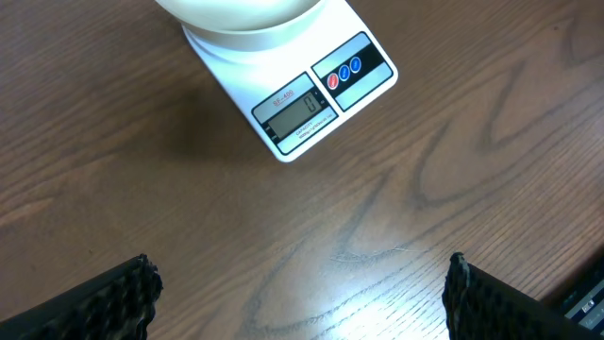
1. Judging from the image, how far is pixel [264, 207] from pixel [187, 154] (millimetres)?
94 millimetres
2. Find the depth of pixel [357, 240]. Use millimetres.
302 millimetres
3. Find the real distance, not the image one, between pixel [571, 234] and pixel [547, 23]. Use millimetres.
232 millimetres
